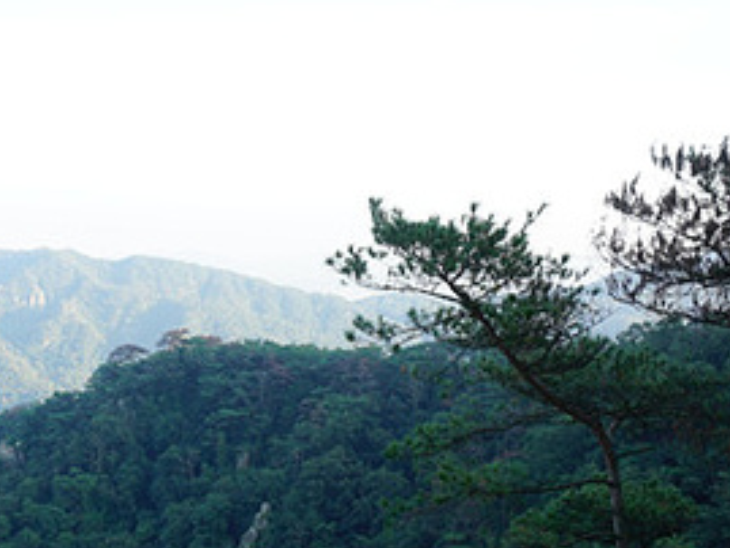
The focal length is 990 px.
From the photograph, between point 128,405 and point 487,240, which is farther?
point 128,405

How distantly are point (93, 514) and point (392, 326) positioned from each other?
33742 mm

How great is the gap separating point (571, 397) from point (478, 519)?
69.0 ft

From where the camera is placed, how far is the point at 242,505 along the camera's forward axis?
40022mm

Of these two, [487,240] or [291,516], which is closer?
[487,240]

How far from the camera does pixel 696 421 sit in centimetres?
1209

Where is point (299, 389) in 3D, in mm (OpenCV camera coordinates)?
(-3355, 5522, 47702)

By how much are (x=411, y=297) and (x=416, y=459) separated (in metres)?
2.53

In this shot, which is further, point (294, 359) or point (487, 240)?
point (294, 359)

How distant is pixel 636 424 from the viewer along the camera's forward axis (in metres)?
13.3

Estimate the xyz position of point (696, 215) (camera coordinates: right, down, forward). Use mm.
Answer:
(3083, -568, 10182)

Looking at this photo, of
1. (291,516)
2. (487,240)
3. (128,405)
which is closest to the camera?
(487,240)

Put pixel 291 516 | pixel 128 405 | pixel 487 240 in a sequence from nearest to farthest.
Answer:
pixel 487 240, pixel 291 516, pixel 128 405

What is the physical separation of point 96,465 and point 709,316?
3901 cm

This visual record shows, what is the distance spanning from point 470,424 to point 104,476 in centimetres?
3484

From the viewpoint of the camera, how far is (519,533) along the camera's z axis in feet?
46.7

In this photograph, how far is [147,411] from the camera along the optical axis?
48.5 m

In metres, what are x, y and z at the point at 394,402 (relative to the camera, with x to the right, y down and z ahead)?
(1.06, 5.77, 45.42)

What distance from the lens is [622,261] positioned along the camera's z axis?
411 inches

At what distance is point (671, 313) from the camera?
10252 mm

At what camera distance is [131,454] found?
45.7 metres

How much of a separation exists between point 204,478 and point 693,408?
110ft

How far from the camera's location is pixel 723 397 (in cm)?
1281
